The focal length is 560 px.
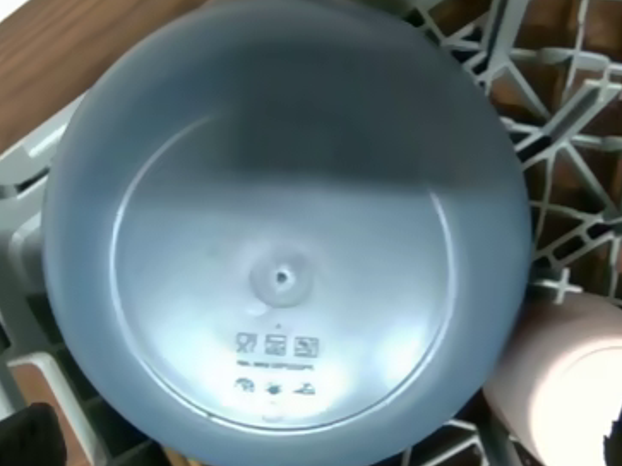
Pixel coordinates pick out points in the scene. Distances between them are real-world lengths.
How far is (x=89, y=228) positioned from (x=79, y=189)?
0.046 feet

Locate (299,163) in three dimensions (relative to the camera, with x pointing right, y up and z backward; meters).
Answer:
(-0.004, 0.023, -0.184)

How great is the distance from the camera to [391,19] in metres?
0.197

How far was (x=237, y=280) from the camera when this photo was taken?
193 mm

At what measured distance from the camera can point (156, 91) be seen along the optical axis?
0.611ft

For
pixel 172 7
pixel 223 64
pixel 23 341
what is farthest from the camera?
pixel 172 7

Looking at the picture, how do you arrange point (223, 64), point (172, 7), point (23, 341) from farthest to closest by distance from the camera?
1. point (172, 7)
2. point (23, 341)
3. point (223, 64)

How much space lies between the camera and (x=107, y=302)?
0.654 feet

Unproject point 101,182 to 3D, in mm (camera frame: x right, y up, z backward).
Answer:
(-71, 17, -191)

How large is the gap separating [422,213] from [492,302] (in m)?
0.042

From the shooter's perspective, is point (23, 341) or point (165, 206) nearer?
point (165, 206)

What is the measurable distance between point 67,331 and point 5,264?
86mm

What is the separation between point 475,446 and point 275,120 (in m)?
0.193

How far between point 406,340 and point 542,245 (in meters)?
0.116

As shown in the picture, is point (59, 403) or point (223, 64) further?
point (59, 403)

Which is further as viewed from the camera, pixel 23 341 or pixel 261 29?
pixel 23 341

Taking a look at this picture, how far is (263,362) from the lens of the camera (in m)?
0.198

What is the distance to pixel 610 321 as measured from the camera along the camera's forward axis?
0.608 feet

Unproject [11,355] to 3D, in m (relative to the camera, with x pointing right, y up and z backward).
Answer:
(-0.132, -0.054, -0.247)

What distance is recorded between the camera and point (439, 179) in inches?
7.25

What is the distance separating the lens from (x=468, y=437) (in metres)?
0.266

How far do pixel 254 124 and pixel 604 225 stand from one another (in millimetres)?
180

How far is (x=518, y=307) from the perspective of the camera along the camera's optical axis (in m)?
0.201
